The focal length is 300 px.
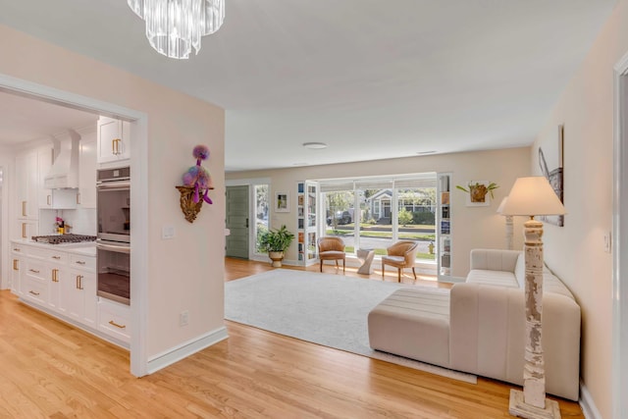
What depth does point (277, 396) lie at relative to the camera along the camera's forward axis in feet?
7.17

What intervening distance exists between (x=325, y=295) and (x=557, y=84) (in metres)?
3.75

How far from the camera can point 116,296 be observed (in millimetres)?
2887

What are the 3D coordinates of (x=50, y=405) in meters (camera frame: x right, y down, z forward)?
(-1.80, 1.34, 2.08)

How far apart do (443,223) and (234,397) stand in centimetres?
479

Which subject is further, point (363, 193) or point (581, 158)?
point (363, 193)

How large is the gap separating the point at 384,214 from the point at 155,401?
5.66 metres

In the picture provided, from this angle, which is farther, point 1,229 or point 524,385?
point 1,229

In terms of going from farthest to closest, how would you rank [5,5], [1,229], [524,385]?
[1,229], [524,385], [5,5]

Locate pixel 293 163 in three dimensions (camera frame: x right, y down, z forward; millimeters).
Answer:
(-448, -1028, 6770)

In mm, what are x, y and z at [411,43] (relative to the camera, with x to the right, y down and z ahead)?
(613, -1042, 1908)

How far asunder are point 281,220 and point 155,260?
5.15 m

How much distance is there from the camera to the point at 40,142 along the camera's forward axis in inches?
177

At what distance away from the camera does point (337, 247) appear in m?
6.87

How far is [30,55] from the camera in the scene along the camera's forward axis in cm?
183

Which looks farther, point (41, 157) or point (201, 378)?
point (41, 157)

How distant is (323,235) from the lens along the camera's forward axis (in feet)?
25.5

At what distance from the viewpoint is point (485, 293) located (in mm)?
2361

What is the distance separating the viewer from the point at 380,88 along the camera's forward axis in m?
2.62

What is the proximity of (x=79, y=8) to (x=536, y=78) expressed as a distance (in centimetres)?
312

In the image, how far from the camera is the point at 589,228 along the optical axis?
6.59 feet

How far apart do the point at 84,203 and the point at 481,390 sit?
15.1 feet

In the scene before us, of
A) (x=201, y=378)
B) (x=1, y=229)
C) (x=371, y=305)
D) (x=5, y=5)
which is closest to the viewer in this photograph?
(x=5, y=5)
